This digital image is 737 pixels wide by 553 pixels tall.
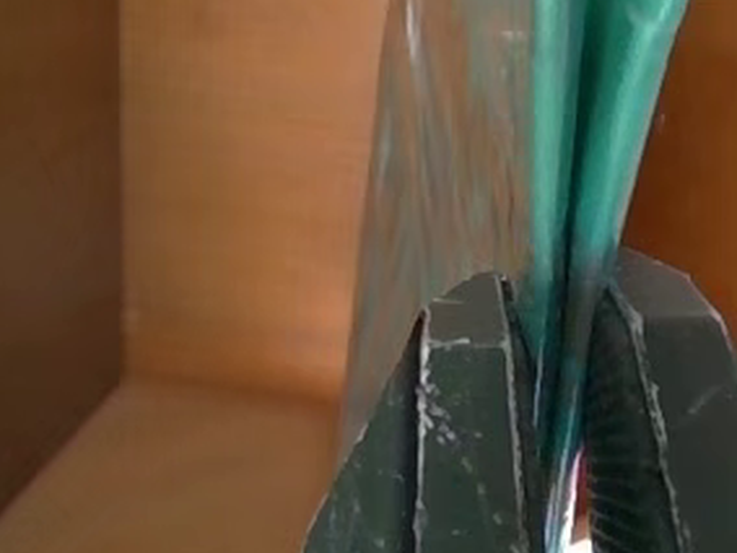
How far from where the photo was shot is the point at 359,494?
0.224 feet

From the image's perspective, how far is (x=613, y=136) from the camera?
7.5cm

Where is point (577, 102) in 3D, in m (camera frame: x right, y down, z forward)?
(0.016, -0.013, 0.076)

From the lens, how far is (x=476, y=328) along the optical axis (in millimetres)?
77

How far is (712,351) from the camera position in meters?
0.072

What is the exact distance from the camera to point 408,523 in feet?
0.216

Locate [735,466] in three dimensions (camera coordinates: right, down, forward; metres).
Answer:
(0.024, 0.012, 0.065)

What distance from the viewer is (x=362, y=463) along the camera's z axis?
7.0 cm

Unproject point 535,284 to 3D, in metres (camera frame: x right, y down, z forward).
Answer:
(0.013, 0.001, 0.081)

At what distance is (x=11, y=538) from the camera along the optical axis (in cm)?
25.6

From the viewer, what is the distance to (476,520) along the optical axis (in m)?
0.064

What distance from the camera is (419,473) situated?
6.8cm

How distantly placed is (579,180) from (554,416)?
20 millimetres
